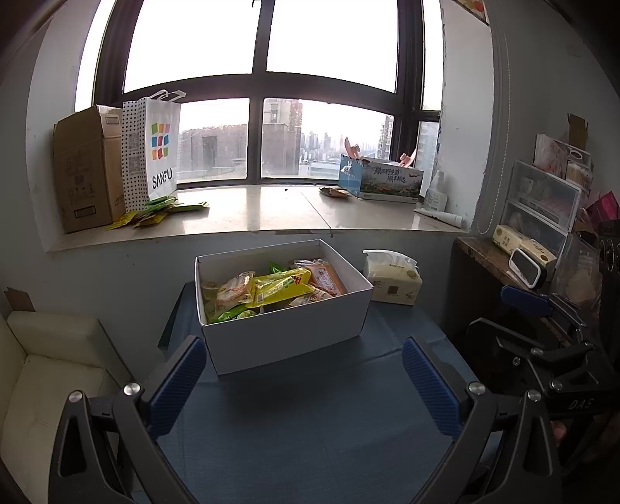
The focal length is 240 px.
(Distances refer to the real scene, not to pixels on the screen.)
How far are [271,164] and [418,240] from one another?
723 millimetres

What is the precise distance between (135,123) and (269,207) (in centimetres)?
55.9

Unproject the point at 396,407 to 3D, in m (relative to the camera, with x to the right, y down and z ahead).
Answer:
(0.147, 0.226, 0.321)

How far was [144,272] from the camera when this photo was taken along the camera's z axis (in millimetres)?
529

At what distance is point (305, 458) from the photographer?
249 millimetres

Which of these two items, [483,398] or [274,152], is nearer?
[483,398]

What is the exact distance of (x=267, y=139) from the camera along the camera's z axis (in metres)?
0.94

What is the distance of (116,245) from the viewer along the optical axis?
0.47m

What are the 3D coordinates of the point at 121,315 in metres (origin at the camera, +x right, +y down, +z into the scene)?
(-0.582, 0.147, 0.575)

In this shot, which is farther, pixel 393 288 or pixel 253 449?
pixel 393 288

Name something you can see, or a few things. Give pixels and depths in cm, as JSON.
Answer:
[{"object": "dark blue tablecloth", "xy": [310, 427], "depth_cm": 29.3}, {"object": "pale round-biscuit packet", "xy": [232, 291], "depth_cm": 41.3}, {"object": "orange rectangular packet", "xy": [327, 277], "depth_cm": 47.9}, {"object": "yellow plastic packet", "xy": [281, 287], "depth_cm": 42.6}]

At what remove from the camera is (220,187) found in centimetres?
92.5

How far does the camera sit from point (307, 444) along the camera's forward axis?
26.8cm

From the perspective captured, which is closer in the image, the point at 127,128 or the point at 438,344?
the point at 438,344

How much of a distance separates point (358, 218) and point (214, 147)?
0.72 metres

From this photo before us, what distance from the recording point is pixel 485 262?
0.58 meters

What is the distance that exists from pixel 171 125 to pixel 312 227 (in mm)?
739

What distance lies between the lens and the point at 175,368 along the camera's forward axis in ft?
0.27
